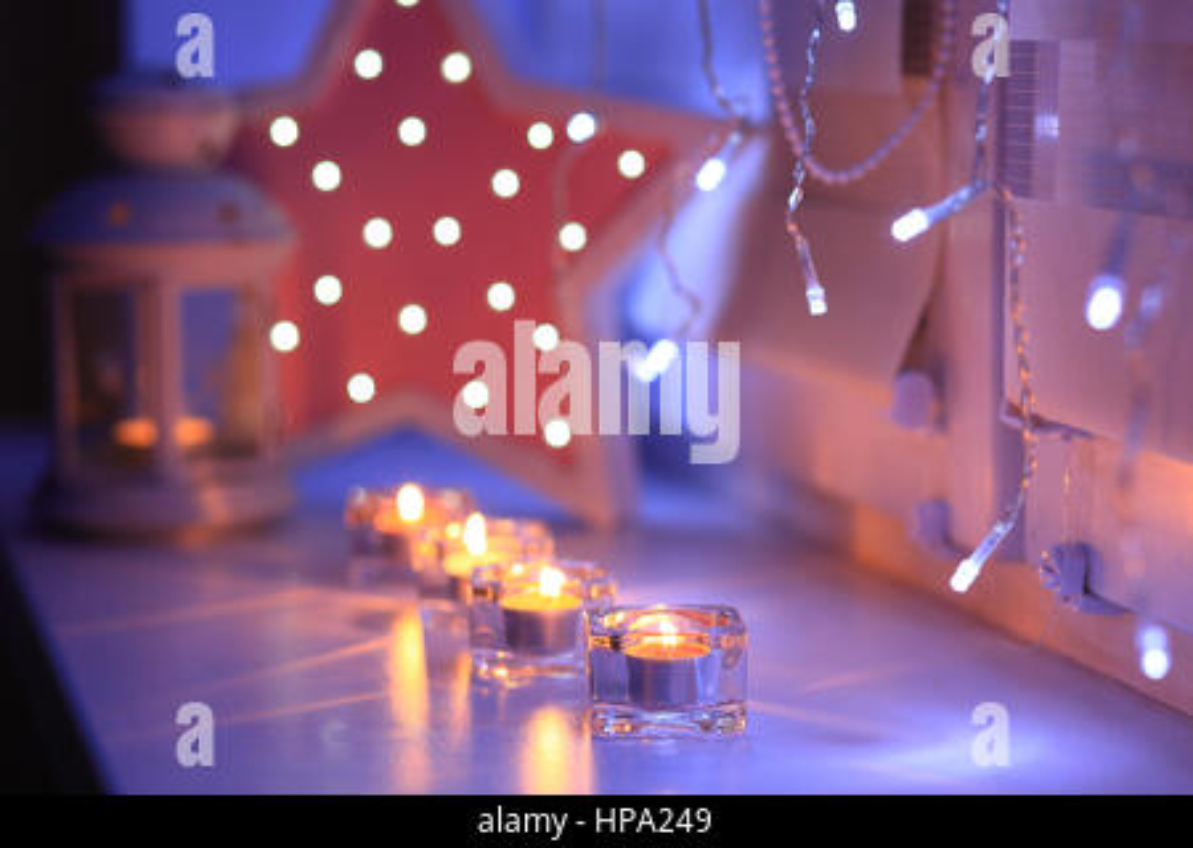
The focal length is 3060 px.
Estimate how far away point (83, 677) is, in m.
1.17
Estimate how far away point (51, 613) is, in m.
1.27
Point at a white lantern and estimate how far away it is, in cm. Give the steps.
Pixel: (163, 327)
Endpoints: (163, 83), (163, 528)
Apparent size = 528 − 83 = 445 px
Actual size ≈ 20.4 cm
Depth = focal length × actual size ÷ apparent size = 3060 × 20.4 ÷ 445 = 140.3 cm
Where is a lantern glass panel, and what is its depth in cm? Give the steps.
Pixel: (221, 374)
Endpoints: (221, 287), (221, 457)
Apparent size = 457 − 287 = 170 px
Actual size ≈ 7.9 cm
Depth = focal length × actual size ÷ apparent size = 3060 × 7.9 ÷ 170 = 142.2 cm
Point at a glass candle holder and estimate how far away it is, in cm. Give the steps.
Pixel: (666, 671)
Endpoints: (589, 677), (743, 669)
Apparent size = √((743 − 589)² + (677 − 669)²) = 154 px
Actual size ≈ 5.5 cm
Depth = focal length × actual size ÷ apparent size = 3060 × 5.5 ÷ 154 = 109.3 cm
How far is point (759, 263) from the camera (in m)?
1.38
